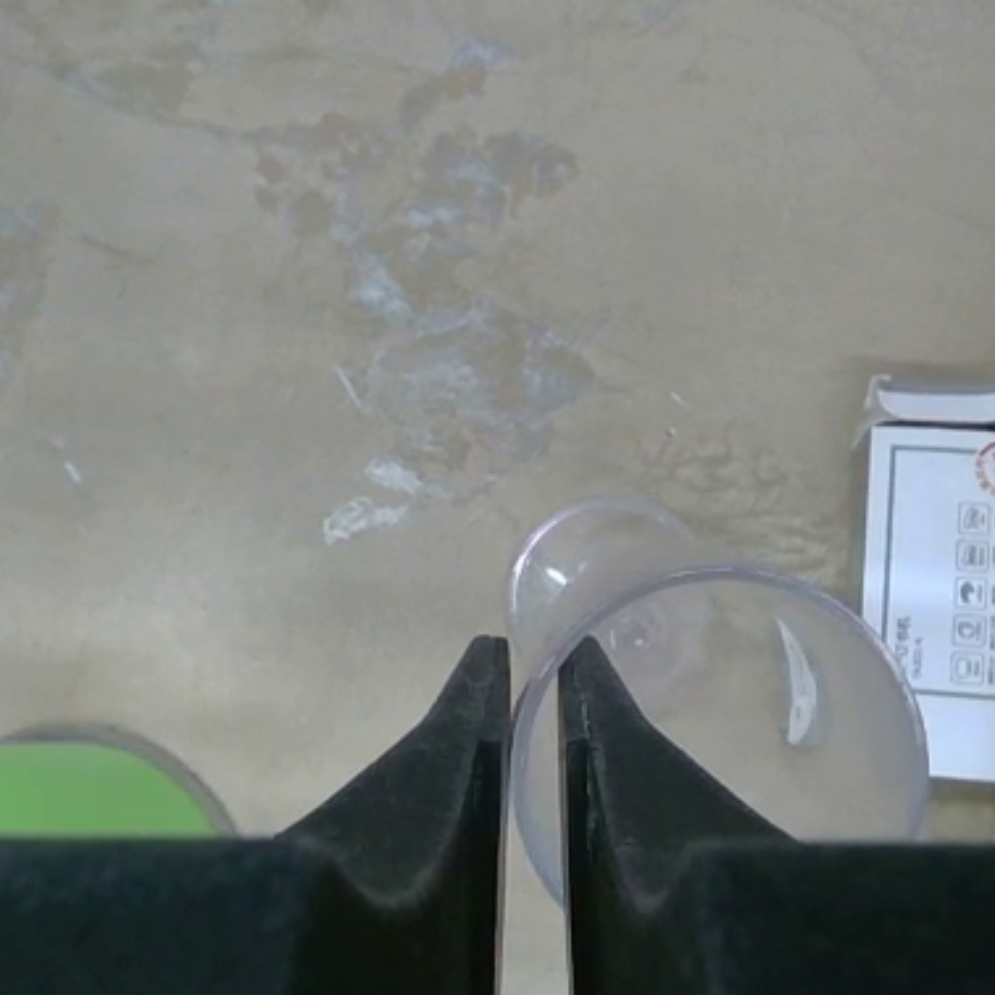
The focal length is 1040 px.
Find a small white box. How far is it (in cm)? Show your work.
Location: (951, 596)
Edges: (945, 778), (956, 426)
Size in pixels = √((956 - 945)² + (778 - 426)²) = 352 px
Real size ≈ 11.1 cm
Distance from the camera = focal length · real size / size in pixels = 1040 · 11.1 / 352 = 32.8 cm
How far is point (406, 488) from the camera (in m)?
0.385
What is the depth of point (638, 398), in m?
0.379
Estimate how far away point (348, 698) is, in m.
0.378
